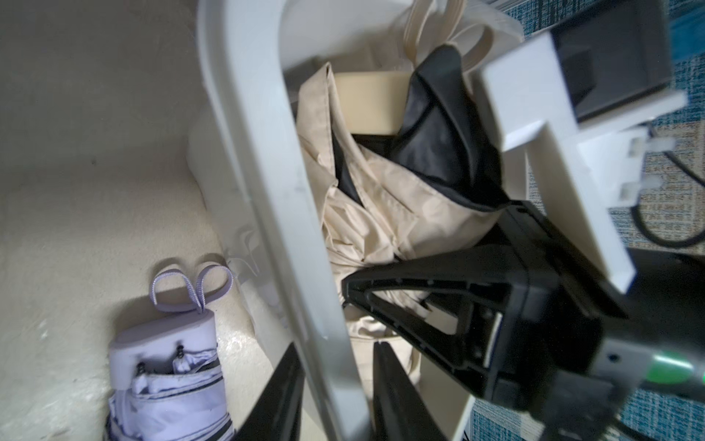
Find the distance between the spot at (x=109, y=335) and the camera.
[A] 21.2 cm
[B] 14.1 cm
B
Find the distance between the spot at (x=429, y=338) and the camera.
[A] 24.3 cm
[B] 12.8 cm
B
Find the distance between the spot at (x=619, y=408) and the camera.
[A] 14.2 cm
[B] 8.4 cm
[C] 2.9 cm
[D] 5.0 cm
B
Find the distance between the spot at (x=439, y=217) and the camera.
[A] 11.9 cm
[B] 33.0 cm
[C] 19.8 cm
A
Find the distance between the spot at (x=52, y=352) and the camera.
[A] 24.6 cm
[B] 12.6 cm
B
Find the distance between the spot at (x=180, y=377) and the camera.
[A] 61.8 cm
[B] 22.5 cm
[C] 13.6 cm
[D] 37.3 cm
C
